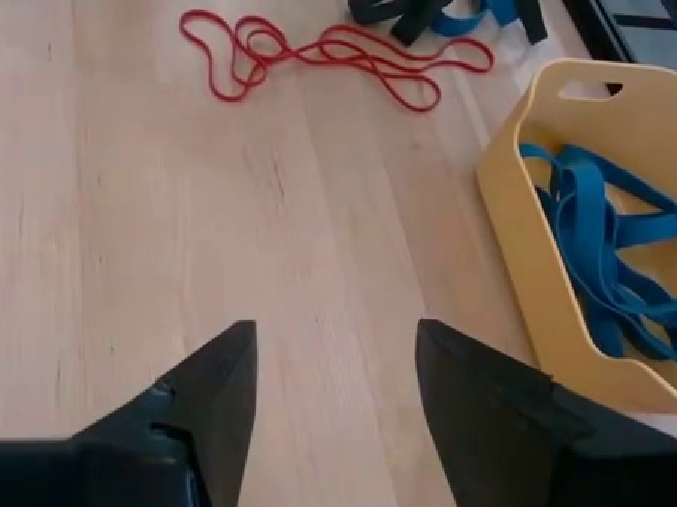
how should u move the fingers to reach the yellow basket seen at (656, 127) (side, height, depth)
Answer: Right: 23.8 centimeters, up: 3.0 centimeters, forward: 24.0 centimeters
